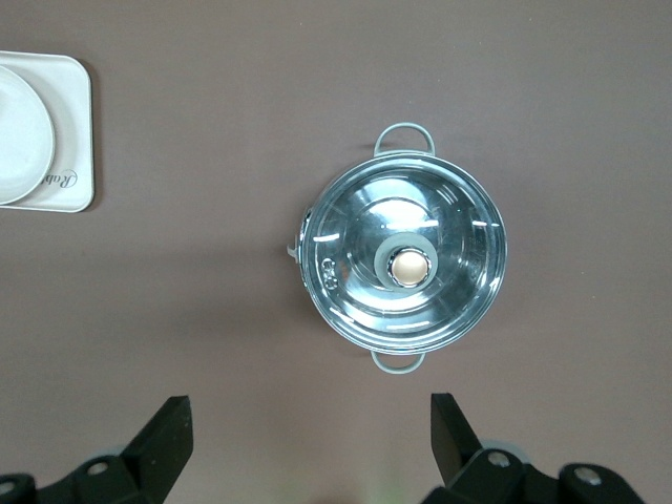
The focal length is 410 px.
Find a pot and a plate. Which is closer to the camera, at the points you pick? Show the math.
Pot: at (400, 249), depth ≈ 43.0 cm
Plate: at (26, 128), depth ≈ 58.3 cm
Depths: 43.0 < 58.3
Closer to the camera: pot
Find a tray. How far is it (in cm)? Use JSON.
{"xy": [59, 79], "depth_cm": 57.1}
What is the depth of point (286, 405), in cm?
64.3
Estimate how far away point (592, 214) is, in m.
0.585
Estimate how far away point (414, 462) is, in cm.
65.2
